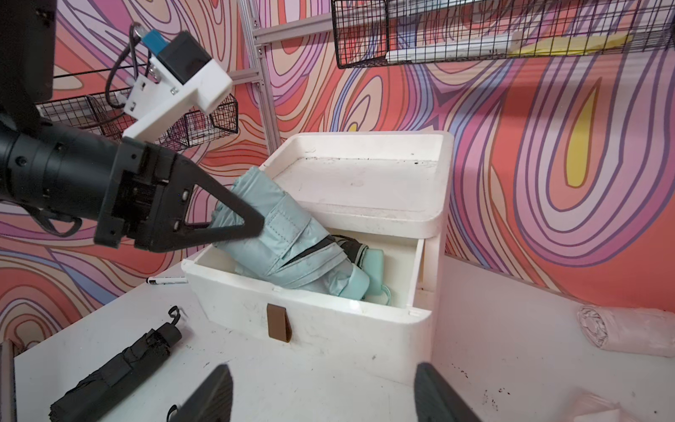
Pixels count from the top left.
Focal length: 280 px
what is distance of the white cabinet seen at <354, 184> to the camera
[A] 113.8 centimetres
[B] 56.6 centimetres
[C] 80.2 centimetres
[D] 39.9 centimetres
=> [D] 39.9 centimetres
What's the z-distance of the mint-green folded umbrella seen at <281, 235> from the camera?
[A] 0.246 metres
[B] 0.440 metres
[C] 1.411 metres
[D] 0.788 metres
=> [A] 0.246 metres
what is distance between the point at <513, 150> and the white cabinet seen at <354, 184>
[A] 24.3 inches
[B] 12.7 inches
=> [B] 12.7 inches
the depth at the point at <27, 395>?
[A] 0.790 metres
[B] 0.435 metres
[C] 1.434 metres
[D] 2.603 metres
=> [B] 0.435 metres
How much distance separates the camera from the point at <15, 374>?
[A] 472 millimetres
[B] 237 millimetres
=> [A] 472 millimetres
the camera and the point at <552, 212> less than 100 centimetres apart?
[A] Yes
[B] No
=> [A] Yes
